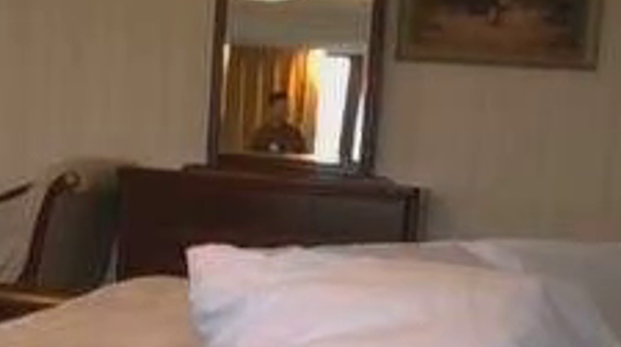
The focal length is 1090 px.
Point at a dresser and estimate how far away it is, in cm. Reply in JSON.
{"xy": [202, 205], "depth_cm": 401.2}
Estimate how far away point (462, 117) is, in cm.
424.8
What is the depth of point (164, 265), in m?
4.069
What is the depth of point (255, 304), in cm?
110.3
